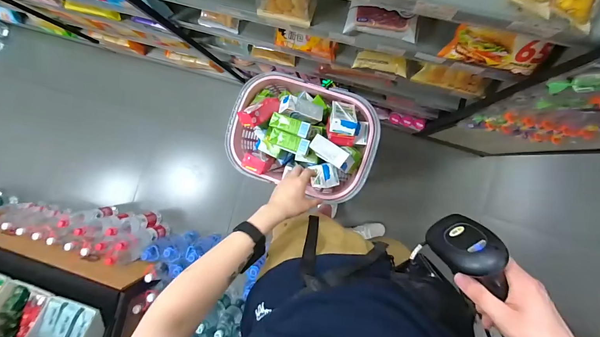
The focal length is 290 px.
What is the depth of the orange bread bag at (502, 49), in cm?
49.3
